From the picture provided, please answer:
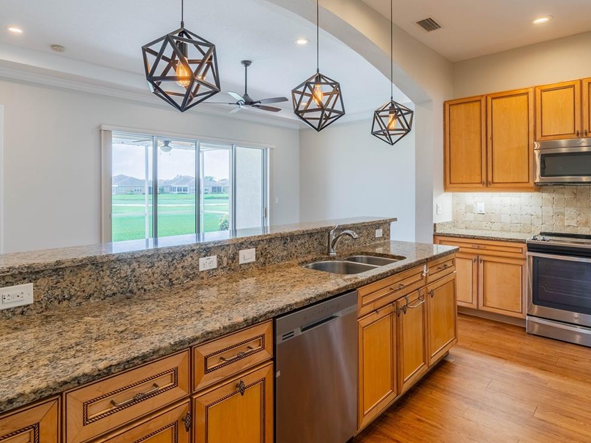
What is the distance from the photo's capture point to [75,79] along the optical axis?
443cm

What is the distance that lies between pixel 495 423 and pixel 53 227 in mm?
4730

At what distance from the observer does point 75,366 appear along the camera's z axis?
3.68ft

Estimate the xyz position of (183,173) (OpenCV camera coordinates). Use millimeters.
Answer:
(-1781, -790, 6006)

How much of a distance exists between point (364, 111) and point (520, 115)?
118 inches

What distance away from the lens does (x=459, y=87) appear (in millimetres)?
4514

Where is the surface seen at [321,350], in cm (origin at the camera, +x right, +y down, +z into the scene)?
(12, 60, 187)

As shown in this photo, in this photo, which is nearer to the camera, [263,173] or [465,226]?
[465,226]

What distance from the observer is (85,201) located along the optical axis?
190 inches

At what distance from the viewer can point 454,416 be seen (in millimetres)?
2502

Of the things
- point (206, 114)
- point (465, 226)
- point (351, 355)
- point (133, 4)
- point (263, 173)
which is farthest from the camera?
point (263, 173)

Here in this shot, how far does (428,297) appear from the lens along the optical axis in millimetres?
2766

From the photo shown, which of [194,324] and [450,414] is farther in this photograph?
[450,414]

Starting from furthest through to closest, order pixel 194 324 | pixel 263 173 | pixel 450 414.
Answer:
pixel 263 173 → pixel 450 414 → pixel 194 324

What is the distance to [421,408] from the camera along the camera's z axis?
2.60m

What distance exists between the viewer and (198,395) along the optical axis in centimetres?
141

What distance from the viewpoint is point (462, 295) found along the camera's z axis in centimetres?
425

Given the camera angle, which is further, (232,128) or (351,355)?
(232,128)

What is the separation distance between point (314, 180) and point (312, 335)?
19.9 ft

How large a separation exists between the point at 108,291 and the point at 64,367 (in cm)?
64

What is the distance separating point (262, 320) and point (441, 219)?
3410mm

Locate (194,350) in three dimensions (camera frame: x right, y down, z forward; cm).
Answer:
(-35, 44, 138)

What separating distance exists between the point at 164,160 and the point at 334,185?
3.22 meters
